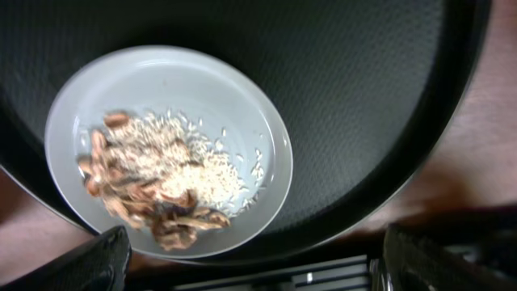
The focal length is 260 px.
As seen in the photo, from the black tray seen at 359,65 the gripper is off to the left.
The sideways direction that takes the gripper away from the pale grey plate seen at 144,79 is right.
